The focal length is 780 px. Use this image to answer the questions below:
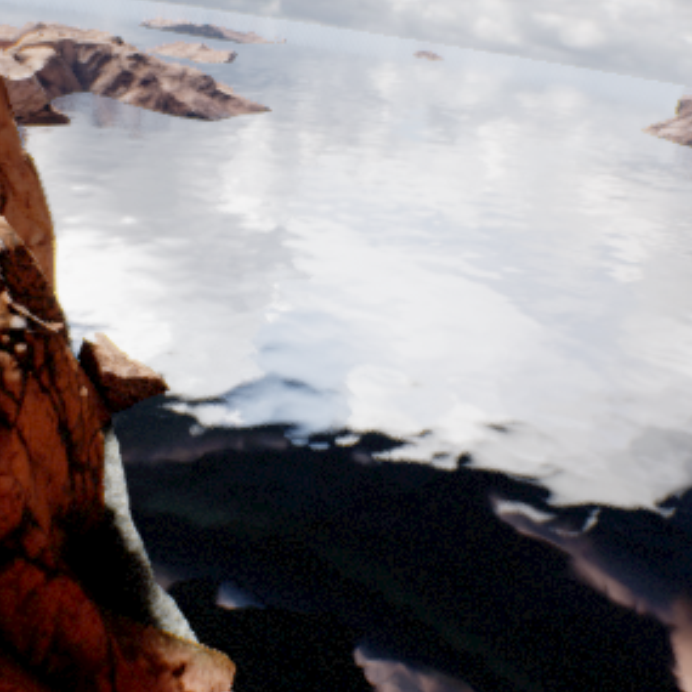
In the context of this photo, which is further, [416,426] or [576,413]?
[576,413]

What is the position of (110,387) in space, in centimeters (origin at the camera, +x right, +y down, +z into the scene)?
(-1506, 236, 4889)

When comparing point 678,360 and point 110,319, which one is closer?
point 110,319

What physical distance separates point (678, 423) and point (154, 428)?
3938cm

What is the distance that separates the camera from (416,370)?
62.3 metres

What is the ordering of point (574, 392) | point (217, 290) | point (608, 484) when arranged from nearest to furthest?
point (608, 484)
point (574, 392)
point (217, 290)

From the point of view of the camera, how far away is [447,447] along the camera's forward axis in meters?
53.0

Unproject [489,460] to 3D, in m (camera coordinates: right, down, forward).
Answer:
(9.04, 6.98, 52.59)

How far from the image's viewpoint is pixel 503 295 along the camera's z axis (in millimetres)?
81198

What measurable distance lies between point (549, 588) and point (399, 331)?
29.8m

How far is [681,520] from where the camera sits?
50.5m

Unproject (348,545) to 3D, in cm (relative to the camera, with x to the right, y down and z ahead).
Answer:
(-7, 1012, 4259)

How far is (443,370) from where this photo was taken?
63.1 meters

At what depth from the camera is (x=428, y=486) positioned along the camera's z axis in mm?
48687

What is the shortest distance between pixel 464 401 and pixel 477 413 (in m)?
1.67

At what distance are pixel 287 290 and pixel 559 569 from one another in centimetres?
3701

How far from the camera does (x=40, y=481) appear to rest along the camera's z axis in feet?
101

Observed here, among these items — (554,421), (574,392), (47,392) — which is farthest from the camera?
(574,392)

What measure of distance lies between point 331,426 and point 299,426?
2.16 metres

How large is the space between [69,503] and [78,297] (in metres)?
31.8

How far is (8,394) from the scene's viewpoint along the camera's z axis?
28092mm

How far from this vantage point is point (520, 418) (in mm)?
58258

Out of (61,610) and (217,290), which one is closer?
(61,610)
